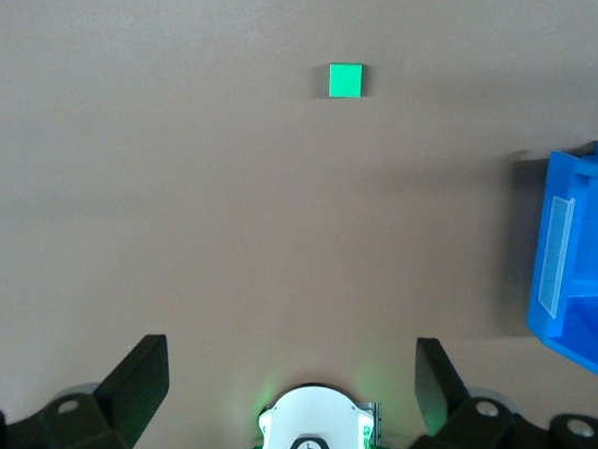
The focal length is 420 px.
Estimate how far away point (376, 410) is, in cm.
68.7
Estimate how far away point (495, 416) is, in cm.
10.1
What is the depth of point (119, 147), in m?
0.55
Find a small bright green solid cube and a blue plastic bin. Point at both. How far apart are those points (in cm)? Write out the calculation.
Small bright green solid cube: at (345, 74), depth ≈ 46.6 cm
Blue plastic bin: at (597, 289), depth ≈ 57.9 cm
Offset in the image plane ≈ 44.1 cm
Depth offset = 57.9 - 46.6 = 11.3 cm
Total distance = √(offset in the image plane² + depth offset²) = √(44.1² + 11.3²) = 45.5 cm
